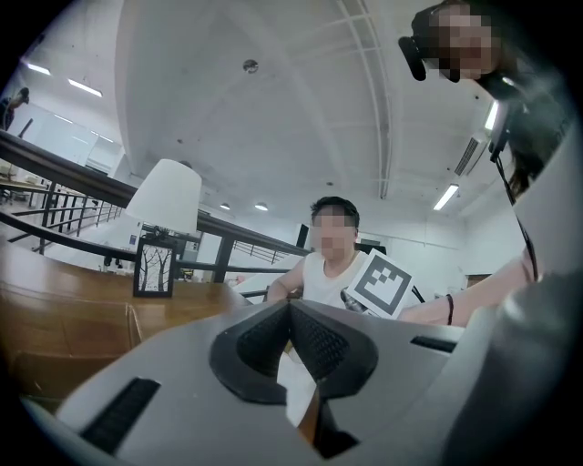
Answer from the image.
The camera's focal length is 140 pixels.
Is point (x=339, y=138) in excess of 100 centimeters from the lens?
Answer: yes
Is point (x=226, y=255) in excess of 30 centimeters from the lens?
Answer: yes
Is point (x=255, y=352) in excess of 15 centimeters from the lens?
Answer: no
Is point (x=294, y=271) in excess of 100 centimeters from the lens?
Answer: no
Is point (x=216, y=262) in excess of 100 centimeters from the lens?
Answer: no
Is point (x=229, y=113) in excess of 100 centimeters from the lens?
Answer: yes
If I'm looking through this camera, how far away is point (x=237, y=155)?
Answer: 350.9 centimeters
